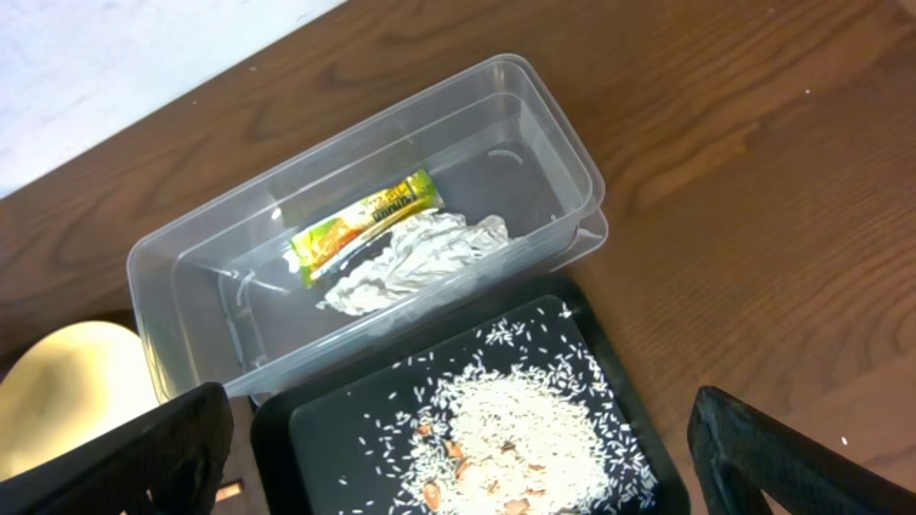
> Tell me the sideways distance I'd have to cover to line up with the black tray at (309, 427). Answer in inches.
Left by 4.7in.
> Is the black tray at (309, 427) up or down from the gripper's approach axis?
Down.
